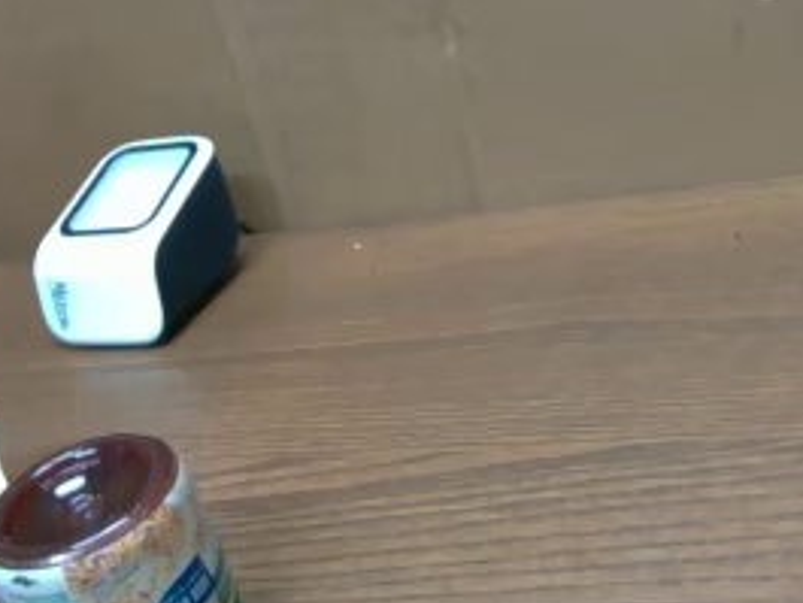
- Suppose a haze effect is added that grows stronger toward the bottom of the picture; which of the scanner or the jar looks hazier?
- The jar.
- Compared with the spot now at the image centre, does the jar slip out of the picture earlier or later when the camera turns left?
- Later.
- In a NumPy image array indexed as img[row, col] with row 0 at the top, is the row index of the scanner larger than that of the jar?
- No.
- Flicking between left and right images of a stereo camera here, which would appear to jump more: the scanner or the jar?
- The jar.
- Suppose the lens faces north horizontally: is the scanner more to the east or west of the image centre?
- West.
